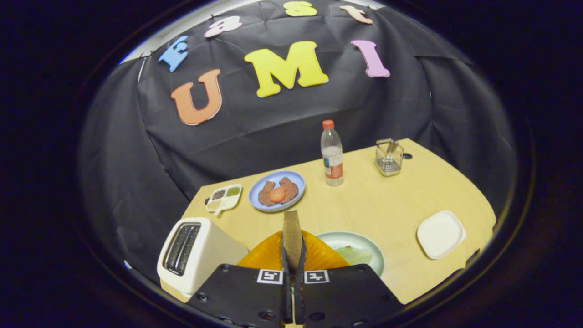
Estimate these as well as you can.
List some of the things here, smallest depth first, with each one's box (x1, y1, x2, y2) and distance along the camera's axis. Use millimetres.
1. light green plate: [317, 231, 384, 277], 292 mm
2. metal wire basket: [376, 138, 404, 176], 398 mm
3. clear plastic bottle: [321, 120, 343, 186], 417 mm
4. red tomato slice: [269, 186, 285, 203], 486 mm
5. brown meat piece: [258, 181, 276, 206], 496 mm
6. brown meat piece: [279, 177, 298, 204], 510 mm
7. white divided sauce dish: [206, 184, 242, 216], 544 mm
8. colorful foam letter: [244, 41, 328, 98], 553 mm
9. blue plate: [249, 171, 305, 212], 563 mm
10. colorful foam letter: [171, 69, 222, 125], 591 mm

